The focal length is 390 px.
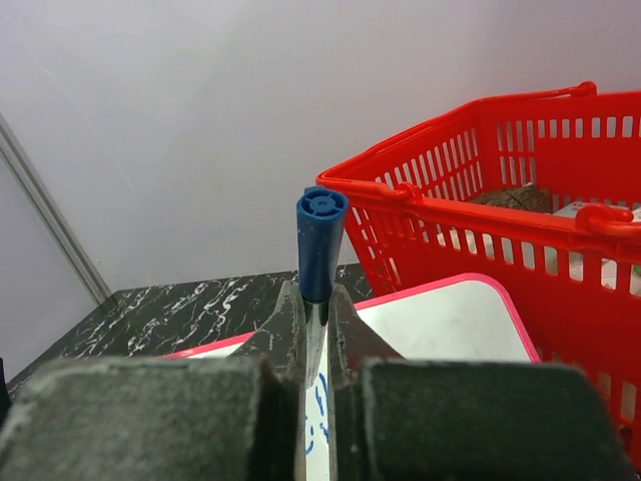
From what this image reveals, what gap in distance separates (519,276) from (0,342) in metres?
0.90

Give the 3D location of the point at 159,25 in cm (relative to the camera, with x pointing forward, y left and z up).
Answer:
(61.1, 25.9, 34.5)

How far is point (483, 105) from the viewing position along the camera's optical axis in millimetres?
552

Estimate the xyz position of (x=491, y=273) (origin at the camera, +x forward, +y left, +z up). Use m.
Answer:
(0.306, -0.131, -0.022)

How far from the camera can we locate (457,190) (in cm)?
56.3

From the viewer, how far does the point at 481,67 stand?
53.6cm

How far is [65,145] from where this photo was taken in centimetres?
76.7

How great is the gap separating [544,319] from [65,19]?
0.81 metres

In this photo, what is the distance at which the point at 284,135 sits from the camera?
65.2 centimetres

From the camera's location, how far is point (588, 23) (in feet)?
1.59

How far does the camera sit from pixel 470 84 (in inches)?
21.66

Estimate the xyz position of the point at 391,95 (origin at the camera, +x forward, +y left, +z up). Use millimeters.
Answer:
(582, -99, 222)

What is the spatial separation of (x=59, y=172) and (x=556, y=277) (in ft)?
2.98

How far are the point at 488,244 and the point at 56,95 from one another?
797 millimetres

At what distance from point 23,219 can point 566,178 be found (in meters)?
0.98

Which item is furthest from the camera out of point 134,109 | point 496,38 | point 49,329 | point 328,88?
point 49,329

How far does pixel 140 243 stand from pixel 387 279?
0.63m

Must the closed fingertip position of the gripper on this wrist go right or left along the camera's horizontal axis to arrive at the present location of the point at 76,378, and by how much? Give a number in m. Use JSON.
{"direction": "left", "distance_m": 0.020}

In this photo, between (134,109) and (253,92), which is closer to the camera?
(253,92)

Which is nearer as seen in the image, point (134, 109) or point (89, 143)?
point (134, 109)

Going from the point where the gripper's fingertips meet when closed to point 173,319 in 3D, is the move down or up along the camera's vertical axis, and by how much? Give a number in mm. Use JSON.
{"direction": "down", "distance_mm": 123}

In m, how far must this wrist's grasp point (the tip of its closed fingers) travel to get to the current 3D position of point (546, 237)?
0.17

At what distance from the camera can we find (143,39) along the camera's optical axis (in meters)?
0.63

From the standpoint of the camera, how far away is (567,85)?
1.709 feet

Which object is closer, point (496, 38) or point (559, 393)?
point (559, 393)

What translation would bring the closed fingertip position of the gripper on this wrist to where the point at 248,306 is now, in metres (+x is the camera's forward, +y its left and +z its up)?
(0.562, 0.135, -0.092)

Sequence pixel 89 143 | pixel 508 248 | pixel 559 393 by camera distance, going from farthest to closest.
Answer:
pixel 89 143 → pixel 508 248 → pixel 559 393
